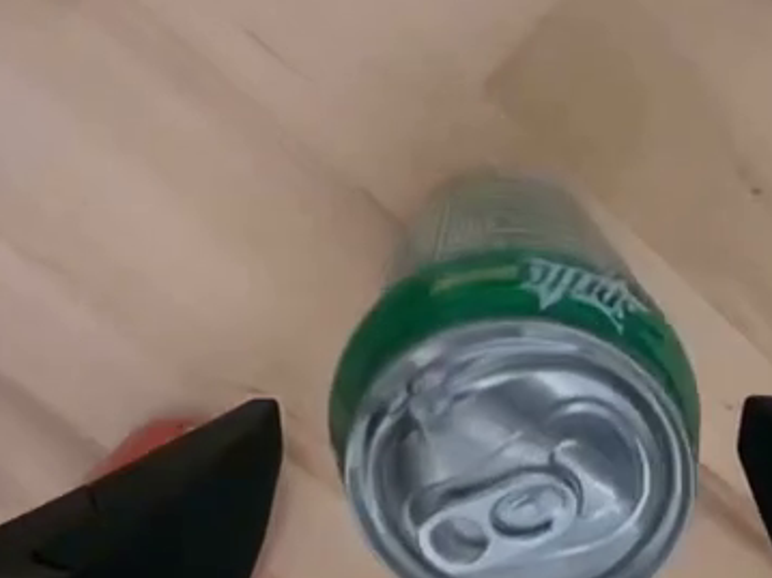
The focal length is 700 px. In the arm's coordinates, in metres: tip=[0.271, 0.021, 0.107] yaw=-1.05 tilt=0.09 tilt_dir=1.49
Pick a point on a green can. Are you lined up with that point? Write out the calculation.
Green can: at (517, 452)
Going straight down, the gripper lands at: (520, 423)
Error right in the image ~ 0.000 m
Error up in the image ~ 0.001 m
Image right, in the arm's axes = (cos(yaw), sin(yaw)) = (cos(-1.05), sin(-1.05)) = (0.498, -0.867)
Image up, in the arm's axes = (-sin(yaw), cos(yaw)) = (0.867, 0.498)
Move = error right * image right + error up * image up = 0.000 * (0.498, -0.867) + 0.001 * (0.867, 0.498) = (0.001, 0.000) m
New position = tip + move = (0.271, 0.021) + (0.001, 0.000) = (0.272, 0.021) m
Length of the move = sqrt(0.001**2 + 0.000**2) = 0.001 m
Lined up (within 0.02 m)? 0.001 < 0.02, so yes
